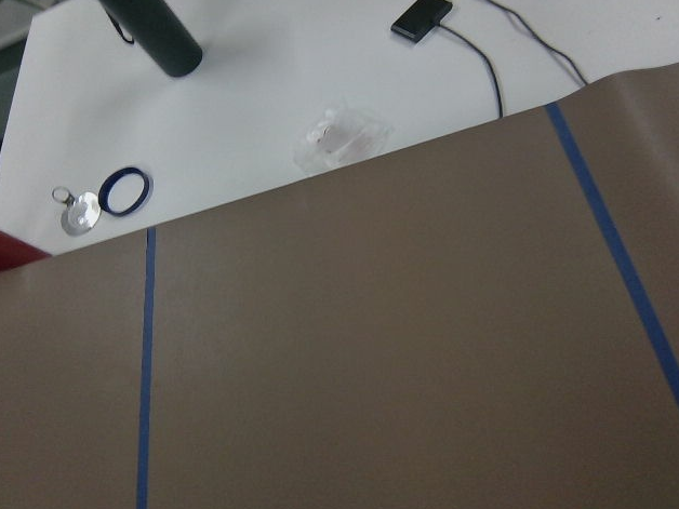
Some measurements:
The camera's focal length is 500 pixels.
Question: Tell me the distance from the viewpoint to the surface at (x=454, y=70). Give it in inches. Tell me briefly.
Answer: Estimated at 22.9 inches.

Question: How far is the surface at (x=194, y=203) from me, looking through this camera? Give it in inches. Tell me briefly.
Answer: Estimated at 25.3 inches.

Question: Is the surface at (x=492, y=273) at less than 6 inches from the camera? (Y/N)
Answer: N

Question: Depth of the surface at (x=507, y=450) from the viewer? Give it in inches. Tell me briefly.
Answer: It's about 13.2 inches away.

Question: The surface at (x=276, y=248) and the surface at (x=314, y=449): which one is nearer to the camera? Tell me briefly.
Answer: Should be the surface at (x=314, y=449).

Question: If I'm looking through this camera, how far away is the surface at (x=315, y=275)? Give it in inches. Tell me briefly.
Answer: That's 17.1 inches.

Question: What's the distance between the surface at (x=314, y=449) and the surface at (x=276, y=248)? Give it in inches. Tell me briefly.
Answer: roughly 7.0 inches

